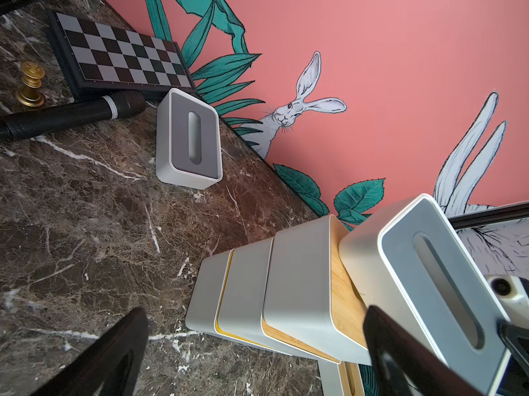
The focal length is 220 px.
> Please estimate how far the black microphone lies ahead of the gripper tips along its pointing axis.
0.268 meters
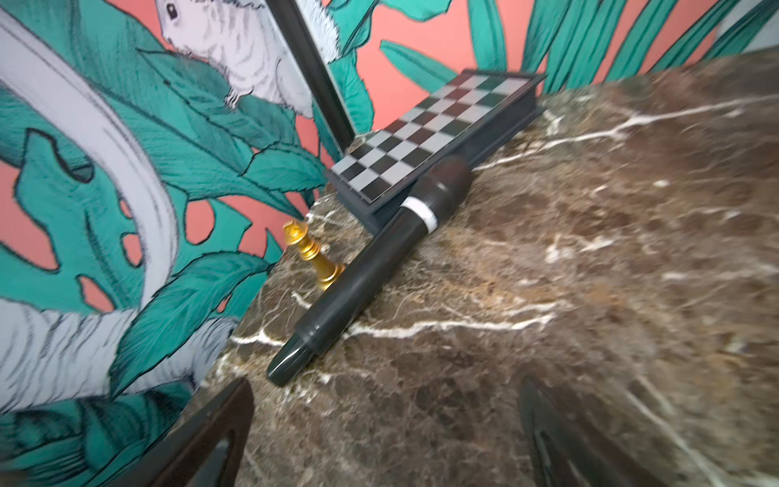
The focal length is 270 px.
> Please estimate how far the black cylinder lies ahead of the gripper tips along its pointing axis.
0.129 meters
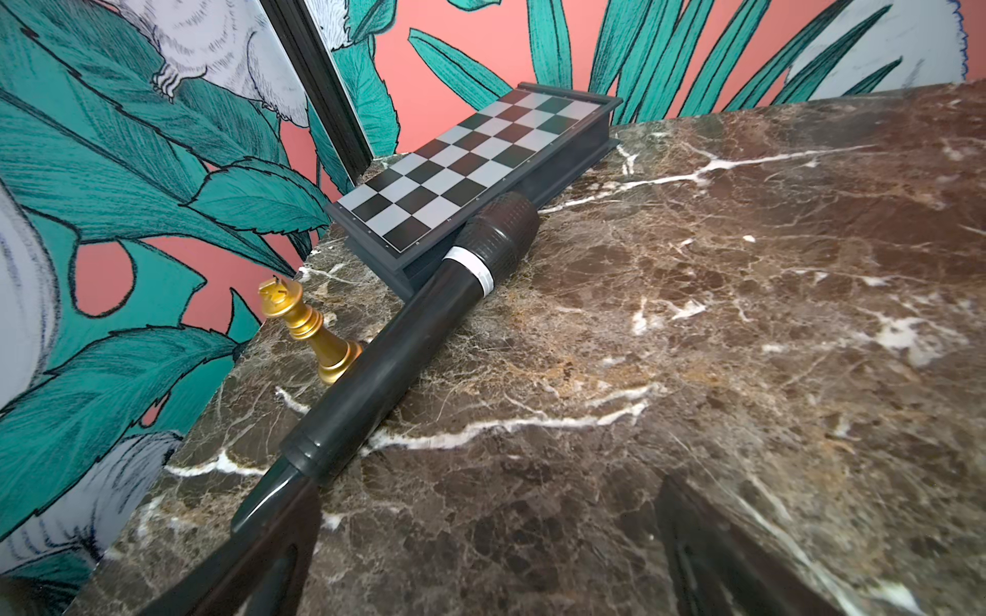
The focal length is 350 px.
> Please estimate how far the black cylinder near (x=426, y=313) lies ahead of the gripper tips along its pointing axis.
0.112 meters
